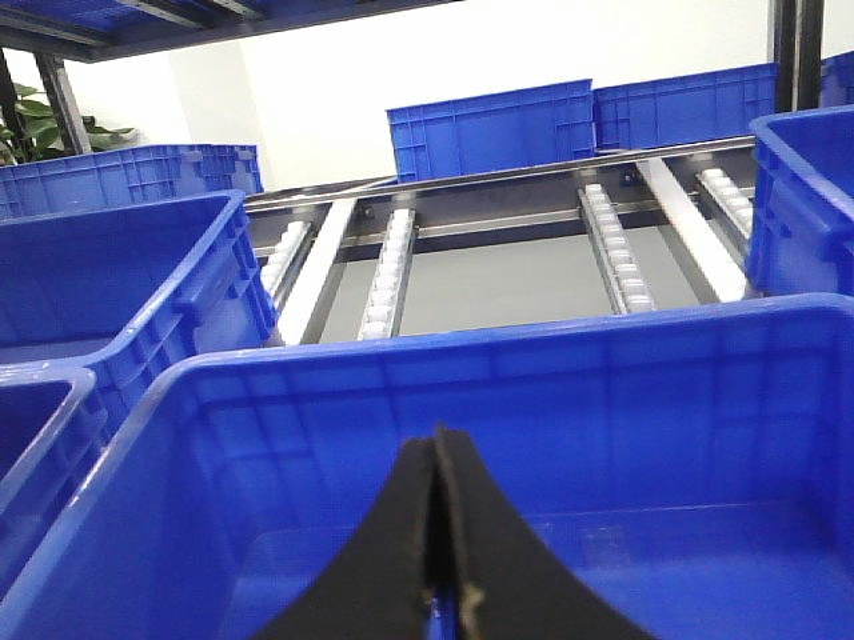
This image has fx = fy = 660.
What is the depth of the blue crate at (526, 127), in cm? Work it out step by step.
Physical size ≈ 42.1 cm
Opposite edges: (394, 147), (592, 117)
Size in the image = √((592 - 394)² + (147 - 117)²) = 200 px
Depth = focal length × physical size / size in the image = 660 × 42.1 / 200 = 138.9 cm
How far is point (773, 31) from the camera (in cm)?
164.1
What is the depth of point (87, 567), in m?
0.324
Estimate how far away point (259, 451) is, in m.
0.464
